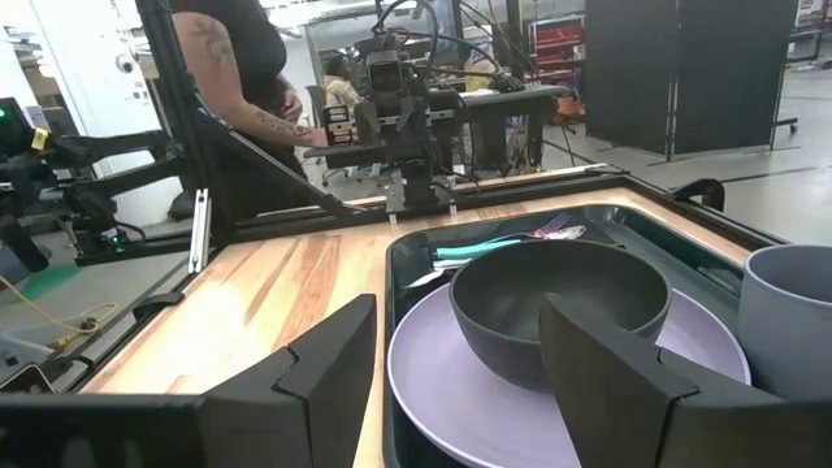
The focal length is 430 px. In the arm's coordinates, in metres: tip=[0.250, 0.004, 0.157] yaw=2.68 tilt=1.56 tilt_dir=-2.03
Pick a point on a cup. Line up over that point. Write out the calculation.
Cup: pixel (784, 329)
Spot straight below the gripper: below the picture
Error right in the picture: about 0.211 m
Error up in the picture: about 0.131 m
Picture right, in the arm's axes = (cos(yaw), sin(yaw)) = (cos(2.68), sin(2.68)) = (-0.895, 0.445)
Picture up, in the arm's axes = (-sin(yaw), cos(yaw)) = (-0.445, -0.895)
Move = error right * picture right + error up * picture up = 0.211 * (-0.895, 0.445) + 0.131 * (-0.445, -0.895) = (-0.247, -0.023) m
Target = tip + move = (0.250, 0.004) + (-0.247, -0.023) = (0.003, -0.019) m
Length of the move = sqrt((-0.247)^2 + (-0.023)^2) = 0.248 m
Lined up already (within 0.02 m)? 0.248 >= 0.02, so no
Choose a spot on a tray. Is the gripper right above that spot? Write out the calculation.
Tray: pixel (700, 272)
Spot straight below the gripper: below the picture
Error right in the picture: about 0.275 m
Error up in the picture: about 0.308 m
Picture right, in the arm's axes = (cos(yaw), sin(yaw)) = (cos(2.68), sin(2.68)) = (-0.895, 0.445)
Picture up, in the arm's axes = (-sin(yaw), cos(yaw)) = (-0.445, -0.895)
Move = error right * picture right + error up * picture up = 0.275 * (-0.895, 0.445) + 0.308 * (-0.445, -0.895) = (-0.383, -0.153) m
Target = tip + move = (0.250, 0.004) + (-0.383, -0.153) = (-0.133, -0.149) m
Length of the move = sqrt((-0.383)^2 + (-0.153)^2) = 0.412 m
Lined up (within 0.02 m)? 0.412 >= 0.02, so no
